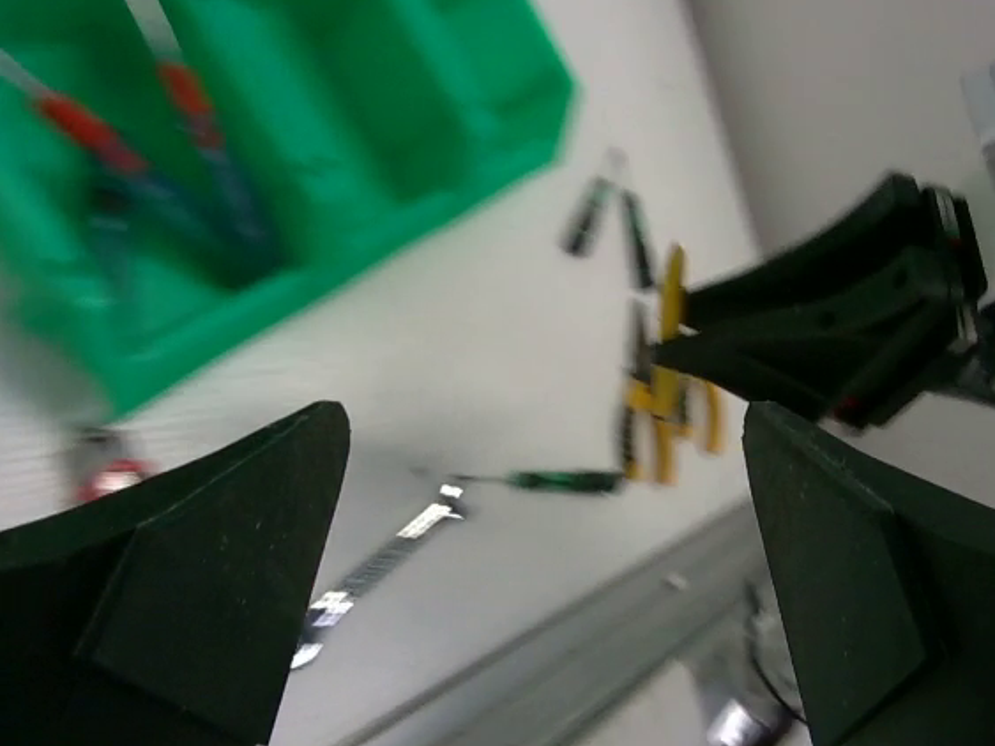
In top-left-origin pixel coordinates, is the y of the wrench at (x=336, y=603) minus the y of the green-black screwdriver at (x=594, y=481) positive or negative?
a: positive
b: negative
a

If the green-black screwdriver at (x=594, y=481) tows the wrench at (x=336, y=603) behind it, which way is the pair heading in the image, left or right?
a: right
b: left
a

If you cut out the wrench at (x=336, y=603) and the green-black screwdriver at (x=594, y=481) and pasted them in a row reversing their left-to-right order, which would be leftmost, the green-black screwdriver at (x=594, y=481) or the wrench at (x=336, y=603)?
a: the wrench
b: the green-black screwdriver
b

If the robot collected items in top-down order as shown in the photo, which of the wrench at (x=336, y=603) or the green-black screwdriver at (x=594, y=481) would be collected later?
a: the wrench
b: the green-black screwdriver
a

